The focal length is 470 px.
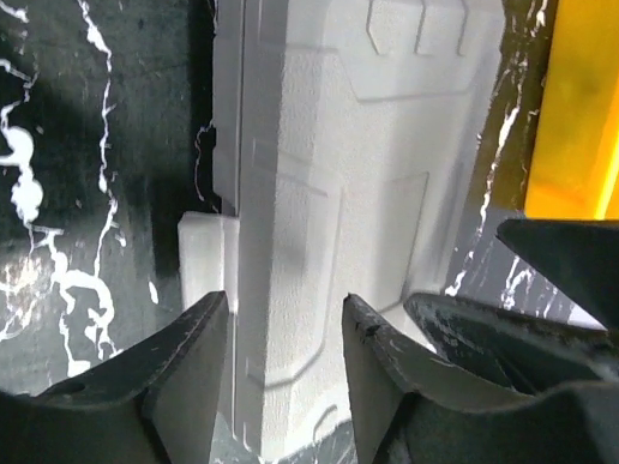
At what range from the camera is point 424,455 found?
62 mm

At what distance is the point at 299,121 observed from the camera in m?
0.142

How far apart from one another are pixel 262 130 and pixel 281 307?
63mm

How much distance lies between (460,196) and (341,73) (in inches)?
3.99

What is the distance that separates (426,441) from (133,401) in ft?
0.131

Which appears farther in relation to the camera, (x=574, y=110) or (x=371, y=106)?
(x=574, y=110)

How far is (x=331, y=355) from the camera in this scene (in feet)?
0.638

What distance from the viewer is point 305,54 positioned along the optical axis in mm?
135

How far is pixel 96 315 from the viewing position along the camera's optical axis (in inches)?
6.63

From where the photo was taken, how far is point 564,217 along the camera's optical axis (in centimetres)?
36.9

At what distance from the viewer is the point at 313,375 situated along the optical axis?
191 mm

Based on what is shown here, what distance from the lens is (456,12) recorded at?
0.164m

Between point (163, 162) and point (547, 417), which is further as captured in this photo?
point (163, 162)

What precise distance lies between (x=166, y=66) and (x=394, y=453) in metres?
0.133

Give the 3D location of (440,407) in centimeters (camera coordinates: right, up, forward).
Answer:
(1.6, -2.2, 5.8)

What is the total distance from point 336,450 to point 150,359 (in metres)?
0.297

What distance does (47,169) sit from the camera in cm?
13.9

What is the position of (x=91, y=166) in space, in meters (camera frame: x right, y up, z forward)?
(-0.070, 0.021, 0.148)

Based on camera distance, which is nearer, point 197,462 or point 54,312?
point 197,462

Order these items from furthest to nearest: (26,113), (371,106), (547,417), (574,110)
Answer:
(574,110)
(371,106)
(26,113)
(547,417)

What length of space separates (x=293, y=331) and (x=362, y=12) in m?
0.109

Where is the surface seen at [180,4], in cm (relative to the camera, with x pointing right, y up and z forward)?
(-4.1, 7.3, 14.8)

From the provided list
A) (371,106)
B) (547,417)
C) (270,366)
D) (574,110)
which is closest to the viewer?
(547,417)
